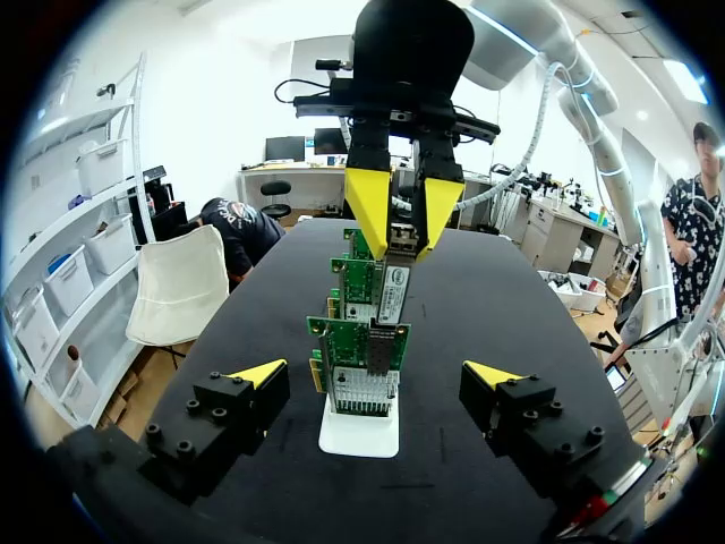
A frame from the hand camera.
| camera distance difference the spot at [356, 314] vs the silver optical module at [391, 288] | 0.4 feet |
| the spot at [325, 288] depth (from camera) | 1.4 feet |
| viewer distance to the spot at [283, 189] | 7.1 feet |
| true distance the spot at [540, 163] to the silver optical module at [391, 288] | 11.0 feet |
